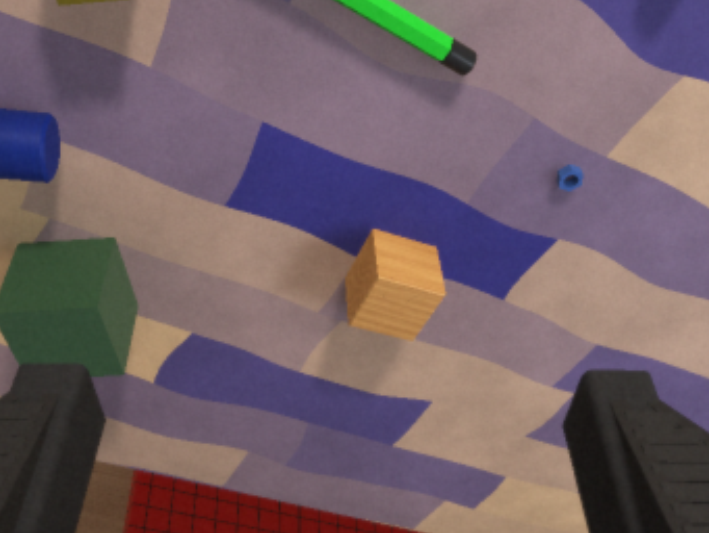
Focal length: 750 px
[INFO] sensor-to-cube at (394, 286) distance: 32.0 cm
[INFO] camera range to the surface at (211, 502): 156.4 cm
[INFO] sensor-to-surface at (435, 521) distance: 52.6 cm
